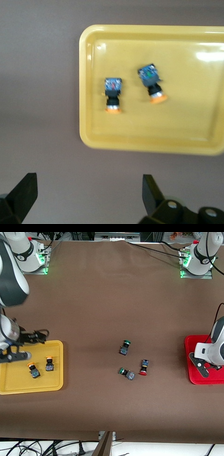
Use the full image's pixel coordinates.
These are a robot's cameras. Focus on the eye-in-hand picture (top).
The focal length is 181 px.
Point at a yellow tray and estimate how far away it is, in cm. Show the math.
Pixel: (92, 83)
Endpoints: (163, 152), (165, 25)
Size in the image = √((165 − 163)² + (152 − 25)²) = 127 px
Real size ≈ 27.3 cm
Depth = focal length × real size / size in the image = 181 × 27.3 / 127 = 38.9 cm
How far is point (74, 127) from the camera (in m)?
0.443
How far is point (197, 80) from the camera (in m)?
0.392
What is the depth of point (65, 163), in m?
0.471
